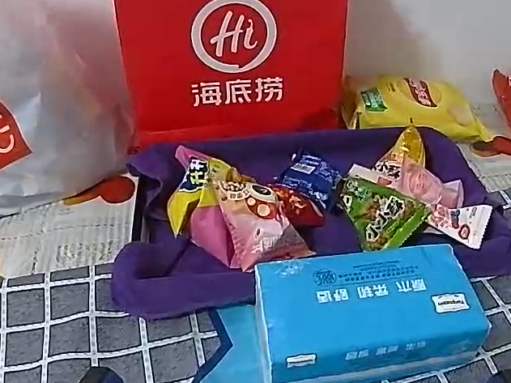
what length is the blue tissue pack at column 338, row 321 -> Approximately 156 mm.
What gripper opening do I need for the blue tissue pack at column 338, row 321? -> About 93 mm across.
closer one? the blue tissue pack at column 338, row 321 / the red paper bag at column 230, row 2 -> That would be the blue tissue pack.
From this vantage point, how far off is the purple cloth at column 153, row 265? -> I'd estimate 402 mm.
